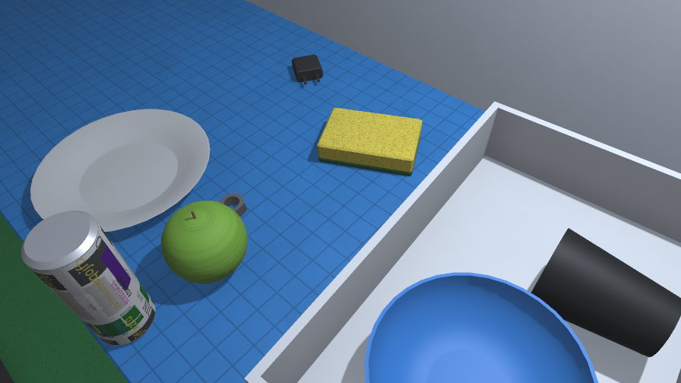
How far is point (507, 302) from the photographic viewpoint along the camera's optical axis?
0.40 meters

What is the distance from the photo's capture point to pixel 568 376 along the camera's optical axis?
0.36 meters

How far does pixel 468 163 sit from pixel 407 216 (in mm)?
133

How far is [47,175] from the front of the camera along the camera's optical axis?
0.54 m

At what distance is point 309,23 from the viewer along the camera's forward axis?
1200 mm

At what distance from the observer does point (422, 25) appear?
0.95 metres

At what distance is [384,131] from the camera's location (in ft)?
1.82

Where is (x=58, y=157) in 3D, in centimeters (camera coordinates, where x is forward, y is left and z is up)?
(56.2, 34.2, 4.1)

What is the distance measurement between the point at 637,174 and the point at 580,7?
392mm

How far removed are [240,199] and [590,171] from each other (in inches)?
14.64

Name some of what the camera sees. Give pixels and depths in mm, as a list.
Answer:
- plate [122, 168]: 566 mm
- plug [307, 68]: 665 mm
- can [89, 276]: 341 mm
- cup [607, 296]: 359 mm

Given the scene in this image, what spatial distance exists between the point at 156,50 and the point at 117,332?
508mm

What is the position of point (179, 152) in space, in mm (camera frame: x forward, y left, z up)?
(577, 200, 49)

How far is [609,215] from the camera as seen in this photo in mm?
490

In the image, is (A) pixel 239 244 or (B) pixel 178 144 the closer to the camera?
(A) pixel 239 244

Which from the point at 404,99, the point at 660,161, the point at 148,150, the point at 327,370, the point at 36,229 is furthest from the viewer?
the point at 660,161

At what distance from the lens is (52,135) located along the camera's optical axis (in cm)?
61.9

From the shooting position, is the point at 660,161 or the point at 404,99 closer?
the point at 404,99
